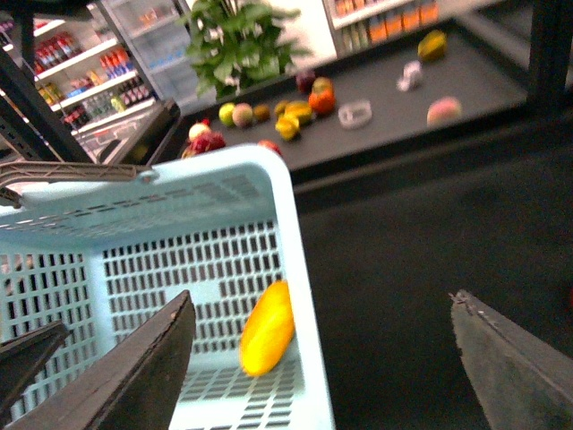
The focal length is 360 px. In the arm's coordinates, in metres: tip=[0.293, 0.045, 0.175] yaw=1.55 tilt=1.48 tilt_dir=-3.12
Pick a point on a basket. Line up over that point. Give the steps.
Basket: pixel (178, 205)
Where the gripper would land: below the picture
Gap right in the picture ≈ -0.179 m
Gap up in the picture ≈ 0.266 m
Picture right, in the arm's axes = (cos(yaw), sin(yaw)) = (cos(1.55), sin(1.55)) = (0.021, 1.000)
Picture up, in the arm's axes = (-sin(yaw), cos(yaw)) = (-1.000, 0.021)
Move = gap right * picture right + gap up * picture up = -0.179 * (0.021, 1.000) + 0.266 * (-1.000, 0.021) = (-0.270, -0.173) m
New position = tip + move = (0.293, 0.045) + (-0.270, -0.173) = (0.023, -0.128) m
Distance to move = sqrt((-0.270)^2 + (-0.173)^2) = 0.321 m
Lined up before moving (within 0.02 m)? 0.321 >= 0.02, so no
